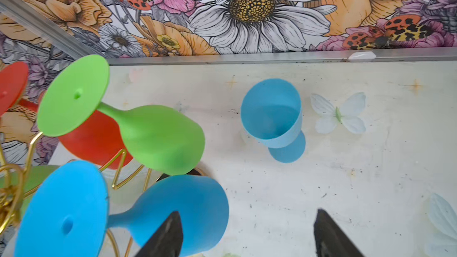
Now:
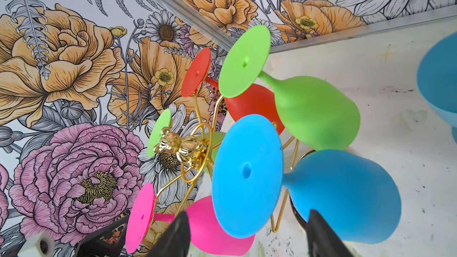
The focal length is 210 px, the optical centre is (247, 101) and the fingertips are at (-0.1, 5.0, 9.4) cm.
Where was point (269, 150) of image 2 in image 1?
[95, 200]
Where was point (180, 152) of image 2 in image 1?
out of view
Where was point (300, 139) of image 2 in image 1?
[149, 167]
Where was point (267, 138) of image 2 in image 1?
[93, 188]
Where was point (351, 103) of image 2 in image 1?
[198, 129]
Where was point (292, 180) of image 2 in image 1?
[129, 218]
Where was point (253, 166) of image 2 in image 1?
[75, 219]
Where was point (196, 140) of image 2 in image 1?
out of view
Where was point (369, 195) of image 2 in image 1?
[203, 210]
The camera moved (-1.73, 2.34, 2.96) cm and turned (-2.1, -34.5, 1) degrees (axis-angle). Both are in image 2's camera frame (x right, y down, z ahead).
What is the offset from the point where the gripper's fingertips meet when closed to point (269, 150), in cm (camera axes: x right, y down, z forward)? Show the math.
Match in image 1: (95, 200)
Lens distortion: small
Corrected for the turn = (95, 200) rotated by (2.1, 34.5, -1) degrees = (244, 174)
Shift in x = 244 - 269 = -25 px
Pixels from centre = 244 - 247 = -3 px
Depth = (focal length * move right - pixels from centre * move ahead) / shift = (210 * (-1.73) - (-3) * 2.96) / (-25) = (-363.3 - (-8.88)) / (-25) = -354.42 / (-25) = 14.2 cm
Right of the camera ≈ 1.5 cm
Down from the camera ≈ 3.1 cm
From the fingertips = (right, down, depth) - fingertips = (1.5, 3.1, 14.2) - (-0.1, 5.0, 9.4) = (1.6, -1.9, 4.8) cm
If I closed now, would that point be between the fingertips? no
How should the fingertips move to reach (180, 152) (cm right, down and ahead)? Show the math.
Match in image 1: out of view, so can't triangulate
Depth by eye ≈ 23.3 cm
Right of the camera ≈ -7.4 cm
Down from the camera ≈ 5.2 cm
From the fingertips = (right, down, depth) - fingertips = (-7.4, 5.2, 23.3) - (-0.1, 5.0, 9.4) = (-7.3, 0.2, 13.9) cm
If I closed now, would that point be between the fingertips? no
